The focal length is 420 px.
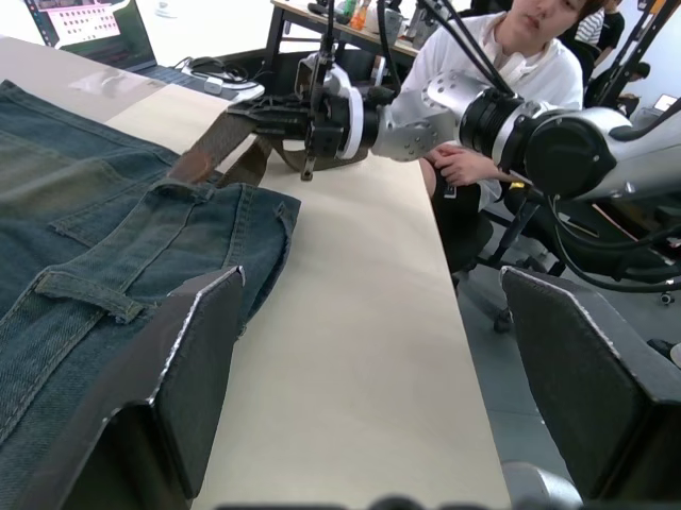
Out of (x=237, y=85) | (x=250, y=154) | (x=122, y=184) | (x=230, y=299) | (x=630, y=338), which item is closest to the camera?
(x=630, y=338)

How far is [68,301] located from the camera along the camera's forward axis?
229 mm

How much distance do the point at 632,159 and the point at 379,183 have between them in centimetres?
28.6

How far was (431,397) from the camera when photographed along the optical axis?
274mm

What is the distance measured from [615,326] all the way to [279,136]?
1.219 feet

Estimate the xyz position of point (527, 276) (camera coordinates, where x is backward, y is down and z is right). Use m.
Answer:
(-0.093, 0.006, 0.043)

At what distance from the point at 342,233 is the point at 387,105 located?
0.13 meters

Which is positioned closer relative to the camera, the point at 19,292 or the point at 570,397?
the point at 570,397

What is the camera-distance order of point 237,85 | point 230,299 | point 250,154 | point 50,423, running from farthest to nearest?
point 237,85
point 250,154
point 50,423
point 230,299

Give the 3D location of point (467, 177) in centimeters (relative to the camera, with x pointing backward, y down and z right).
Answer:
(-99.6, -17.0, 31.1)

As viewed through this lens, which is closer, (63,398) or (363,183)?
(63,398)

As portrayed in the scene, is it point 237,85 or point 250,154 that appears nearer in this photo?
point 250,154

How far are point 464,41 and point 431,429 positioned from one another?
37.0 centimetres

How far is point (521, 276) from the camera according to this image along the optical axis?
0.311ft

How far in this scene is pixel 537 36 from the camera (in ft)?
3.23

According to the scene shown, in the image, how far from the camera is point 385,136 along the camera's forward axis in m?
0.41

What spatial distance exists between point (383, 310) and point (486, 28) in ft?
3.40

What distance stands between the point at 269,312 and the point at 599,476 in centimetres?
25.1

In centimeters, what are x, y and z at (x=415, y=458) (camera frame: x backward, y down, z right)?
(-23.5, 11.9, 4.5)

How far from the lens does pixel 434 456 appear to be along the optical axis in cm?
23.9

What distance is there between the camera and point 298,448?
0.22 m

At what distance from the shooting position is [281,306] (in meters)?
0.31

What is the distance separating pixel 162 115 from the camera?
53.3cm
